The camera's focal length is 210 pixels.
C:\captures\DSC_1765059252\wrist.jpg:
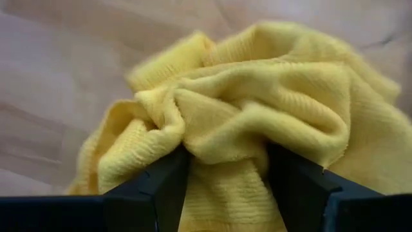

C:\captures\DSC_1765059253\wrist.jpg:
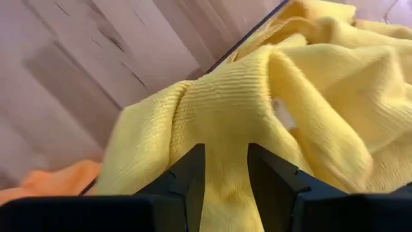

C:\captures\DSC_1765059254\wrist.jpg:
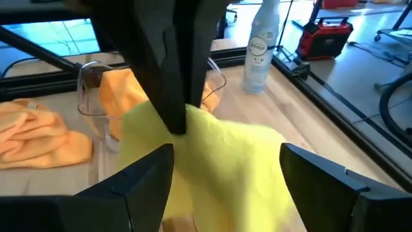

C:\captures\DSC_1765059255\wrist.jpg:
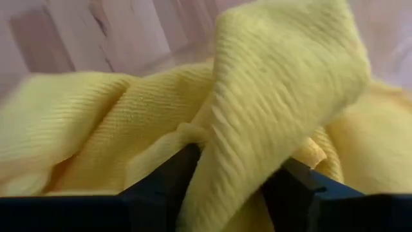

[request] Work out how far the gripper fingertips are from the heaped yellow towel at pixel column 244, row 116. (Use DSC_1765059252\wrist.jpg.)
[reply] 3 centimetres
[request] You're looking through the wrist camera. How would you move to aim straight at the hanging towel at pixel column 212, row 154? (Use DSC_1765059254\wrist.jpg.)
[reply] 1 centimetre left; 0 centimetres down
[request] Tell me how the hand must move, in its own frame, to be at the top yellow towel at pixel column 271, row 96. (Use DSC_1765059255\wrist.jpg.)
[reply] 1 centimetre right; 4 centimetres up; 3 centimetres back
